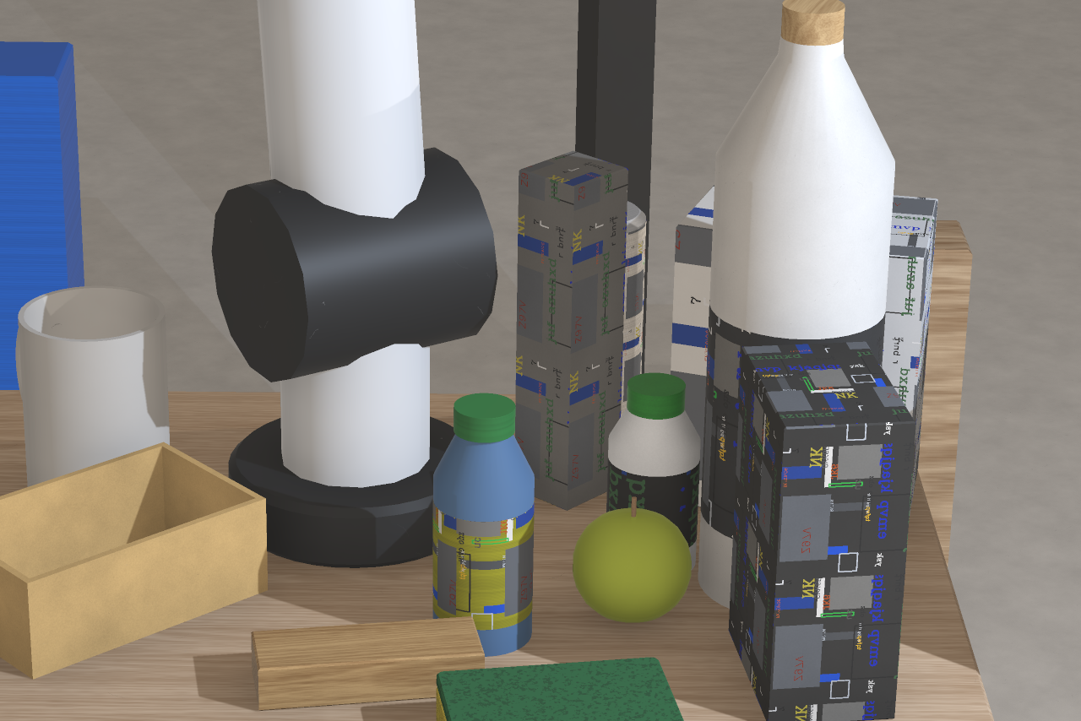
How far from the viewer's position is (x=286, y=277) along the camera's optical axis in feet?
4.960

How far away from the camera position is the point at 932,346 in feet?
10.141

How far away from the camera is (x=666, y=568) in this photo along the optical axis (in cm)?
149.1

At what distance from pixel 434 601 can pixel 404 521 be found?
0.262ft

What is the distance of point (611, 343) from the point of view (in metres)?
1.620

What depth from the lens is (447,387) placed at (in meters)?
3.752

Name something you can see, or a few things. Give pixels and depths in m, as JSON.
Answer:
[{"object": "bottle", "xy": [656, 454], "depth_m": 1.533}]

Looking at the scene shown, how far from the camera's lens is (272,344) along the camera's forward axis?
1542mm

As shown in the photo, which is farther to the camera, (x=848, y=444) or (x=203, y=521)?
(x=203, y=521)

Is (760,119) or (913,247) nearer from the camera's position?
(760,119)

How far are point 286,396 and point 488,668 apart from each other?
0.659 feet

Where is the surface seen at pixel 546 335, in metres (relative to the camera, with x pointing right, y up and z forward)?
(0.003, 0.013, 1.604)

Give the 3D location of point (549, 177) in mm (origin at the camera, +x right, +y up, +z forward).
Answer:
(5, 96, 1571)

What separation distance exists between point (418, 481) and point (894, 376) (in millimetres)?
257

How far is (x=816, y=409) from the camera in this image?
138.2 cm

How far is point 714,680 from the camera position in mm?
1466

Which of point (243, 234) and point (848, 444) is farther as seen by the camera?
point (243, 234)

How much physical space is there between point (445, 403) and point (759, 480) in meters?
0.377
